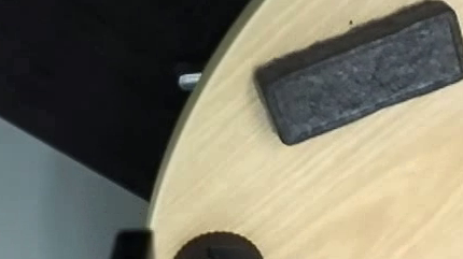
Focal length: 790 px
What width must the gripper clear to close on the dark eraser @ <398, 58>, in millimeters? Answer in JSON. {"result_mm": 52}
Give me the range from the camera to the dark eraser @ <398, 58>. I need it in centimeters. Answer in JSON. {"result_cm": 47.7}
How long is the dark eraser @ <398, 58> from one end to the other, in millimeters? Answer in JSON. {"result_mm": 124}
